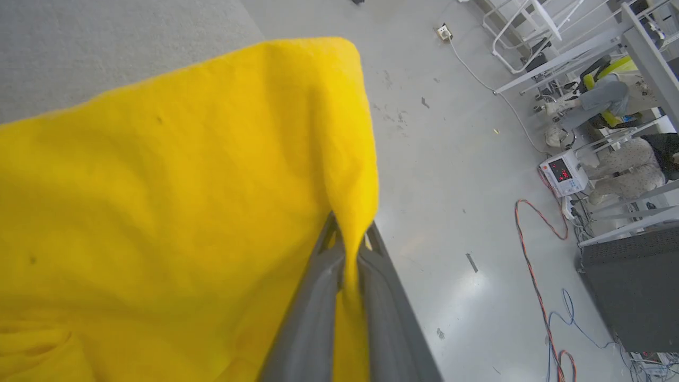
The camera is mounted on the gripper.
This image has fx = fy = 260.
Operator: How far away from the viewer does point <192, 26> sit? No need to be exact.
Robot: Around 23 cm.
Operator: How far does point <61, 101> sit from point <210, 37>? No need to be exact.
Robot: Around 14 cm.
Operator: distance camera point <126, 53>
No need to be exact.
Robot: Around 18 cm.
Operator: Distance from camera to point <179, 55>: does it exceed 28 cm?
Robot: Nope.
Operator: In three-dimensional space, how far apart are point <225, 32> and point <140, 66>? No need to be exact.
Robot: Around 10 cm.
Operator: In terms of distance to the camera, which is greater: point <61, 101> or point <210, 37>?
Robot: Point <210, 37>.
Operator: Given 16 cm, is point <225, 32> nearer the camera than that?
Robot: Nope.
Operator: What distance is there between point <126, 53> and point <179, 55>? No need to be exact.
Robot: Around 4 cm.
